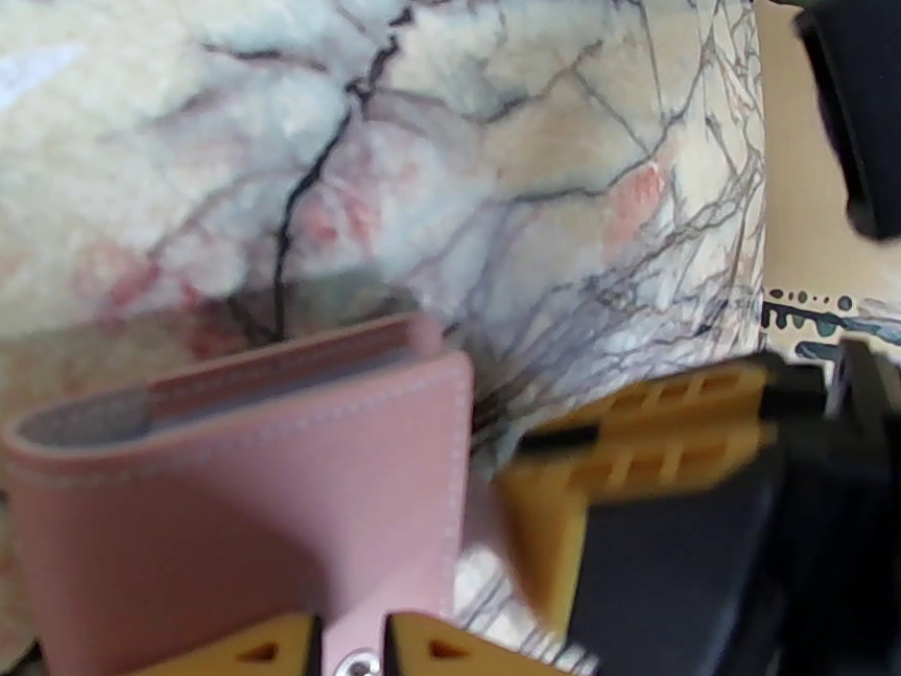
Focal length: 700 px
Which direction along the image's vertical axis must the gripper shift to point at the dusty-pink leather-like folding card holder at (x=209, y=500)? Shift up, then it points at the dusty-pink leather-like folding card holder.
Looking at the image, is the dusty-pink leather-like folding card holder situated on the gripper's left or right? Left, that's it.
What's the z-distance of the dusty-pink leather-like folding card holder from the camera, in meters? It's about 0.075 meters away.
